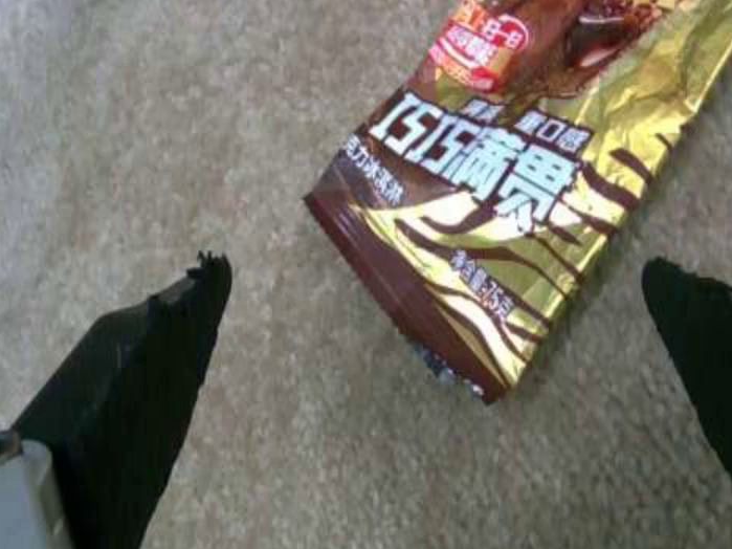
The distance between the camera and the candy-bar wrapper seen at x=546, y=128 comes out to 0.130 m.
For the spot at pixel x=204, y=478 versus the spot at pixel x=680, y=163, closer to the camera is the spot at pixel x=680, y=163.
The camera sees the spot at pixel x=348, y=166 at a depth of 0.152 m.
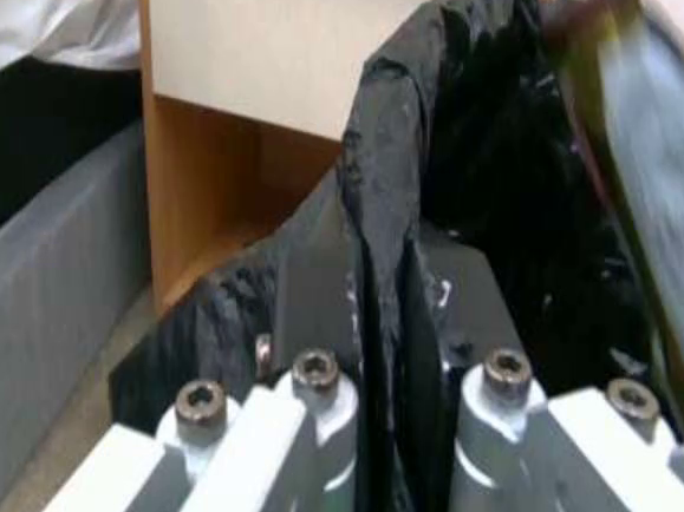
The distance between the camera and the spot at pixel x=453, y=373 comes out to 0.094 m.
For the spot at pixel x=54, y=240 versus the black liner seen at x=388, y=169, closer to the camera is the black liner seen at x=388, y=169.
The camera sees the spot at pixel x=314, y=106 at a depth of 0.532 m.
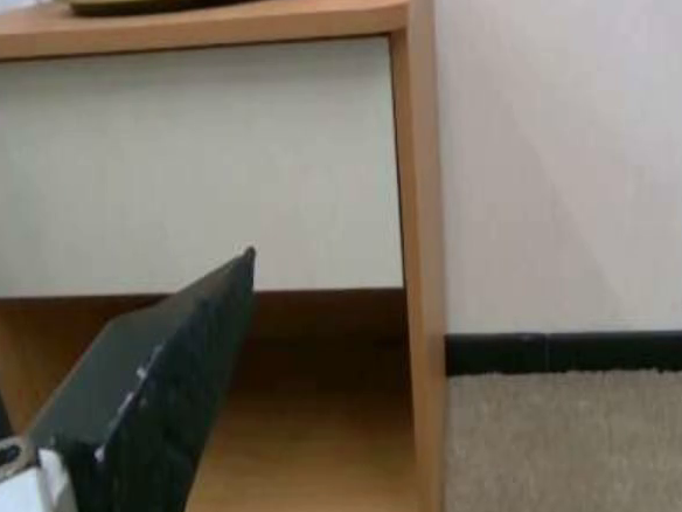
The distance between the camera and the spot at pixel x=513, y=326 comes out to 0.799 m.
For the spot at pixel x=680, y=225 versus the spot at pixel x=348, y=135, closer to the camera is the spot at pixel x=348, y=135.
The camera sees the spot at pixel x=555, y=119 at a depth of 0.650 m.
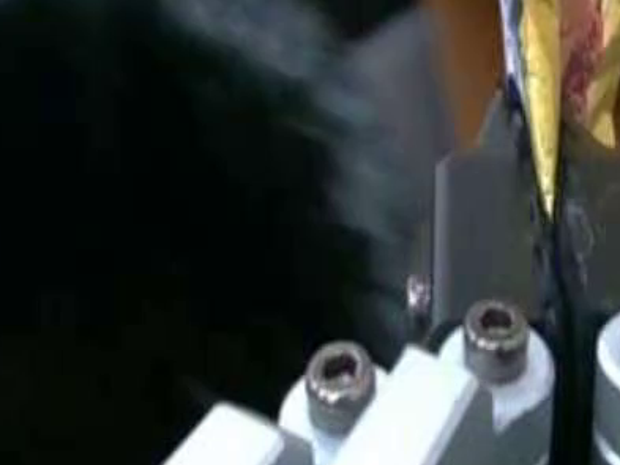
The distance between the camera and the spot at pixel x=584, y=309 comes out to 0.094 m.
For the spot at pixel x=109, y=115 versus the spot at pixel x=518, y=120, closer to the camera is the spot at pixel x=518, y=120.
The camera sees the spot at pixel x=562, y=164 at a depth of 0.115 m.
